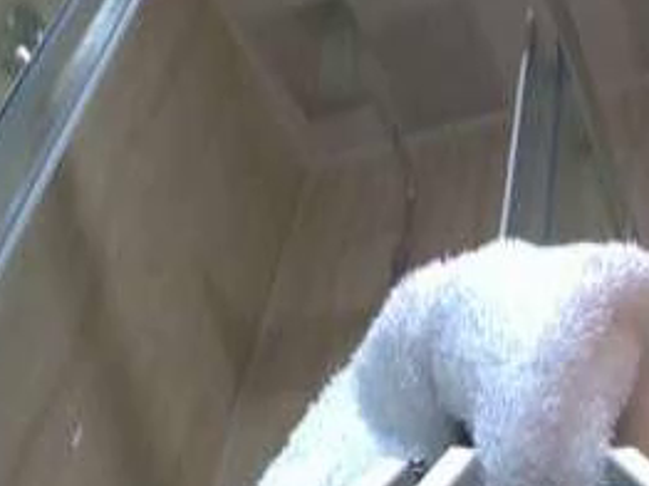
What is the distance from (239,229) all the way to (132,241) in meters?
0.32

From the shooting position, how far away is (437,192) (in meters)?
1.93

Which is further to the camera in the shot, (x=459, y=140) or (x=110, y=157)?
(x=459, y=140)

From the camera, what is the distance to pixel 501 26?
5.835ft

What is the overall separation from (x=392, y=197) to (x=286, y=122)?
0.33 m

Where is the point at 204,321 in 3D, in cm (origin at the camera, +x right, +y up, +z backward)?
(-24.8, -12.2, -184.5)

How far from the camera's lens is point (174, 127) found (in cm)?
184.4

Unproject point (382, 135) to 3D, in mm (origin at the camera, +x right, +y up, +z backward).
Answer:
(152, 209, -2078)

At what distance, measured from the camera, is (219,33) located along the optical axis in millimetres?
2000

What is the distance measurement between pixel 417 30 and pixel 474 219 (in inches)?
13.91

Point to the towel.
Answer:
(518, 363)

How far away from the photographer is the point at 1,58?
58.31 inches

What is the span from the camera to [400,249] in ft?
6.18

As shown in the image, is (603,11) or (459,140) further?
(459,140)

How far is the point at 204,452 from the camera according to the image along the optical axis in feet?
5.90

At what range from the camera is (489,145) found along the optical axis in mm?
1913

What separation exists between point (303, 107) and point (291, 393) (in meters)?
0.47
